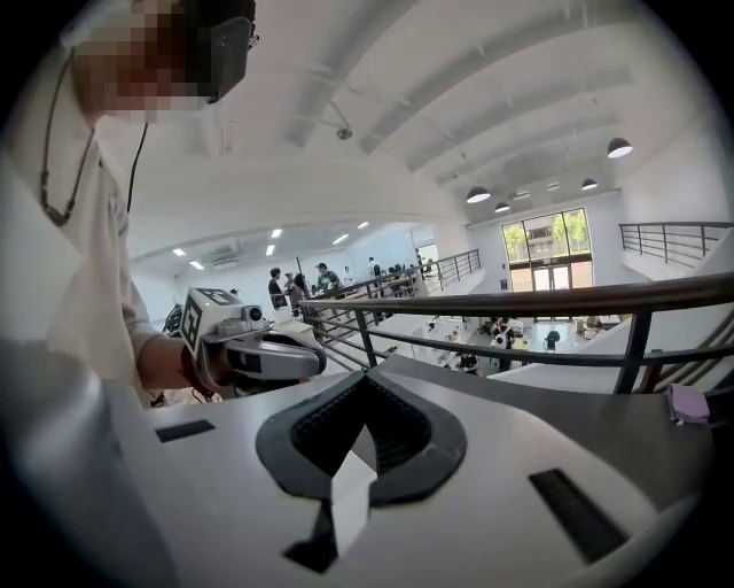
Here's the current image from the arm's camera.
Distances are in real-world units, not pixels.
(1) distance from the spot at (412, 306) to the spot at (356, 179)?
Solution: 3.26 m
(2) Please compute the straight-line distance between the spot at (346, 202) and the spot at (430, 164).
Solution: 2.90 m
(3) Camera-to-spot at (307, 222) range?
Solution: 2.57 m
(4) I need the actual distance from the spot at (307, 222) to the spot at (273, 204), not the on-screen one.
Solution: 0.58 m
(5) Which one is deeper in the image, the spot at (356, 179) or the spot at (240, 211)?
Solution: the spot at (356, 179)
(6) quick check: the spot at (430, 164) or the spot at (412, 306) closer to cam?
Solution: the spot at (412, 306)
